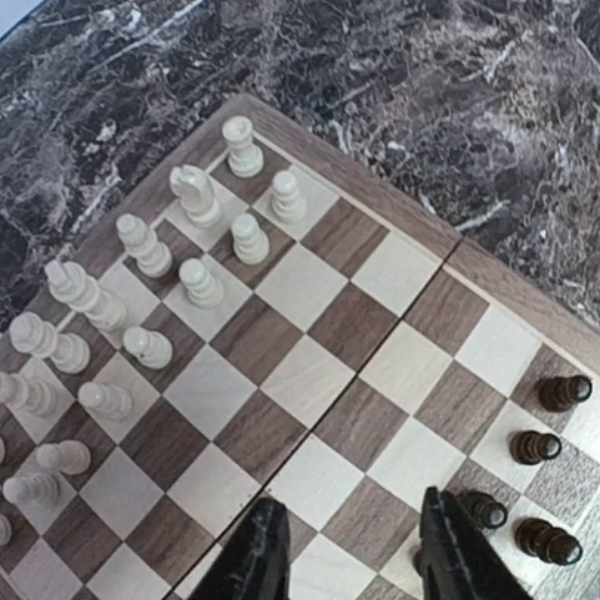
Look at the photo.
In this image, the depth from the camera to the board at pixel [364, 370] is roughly 20.8 cm.
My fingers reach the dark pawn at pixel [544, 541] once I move 7.1 cm to the right, 7.5 cm down and 3.6 cm forward.
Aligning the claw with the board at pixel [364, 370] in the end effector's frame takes 0.6 cm to the right and 4.4 cm down.
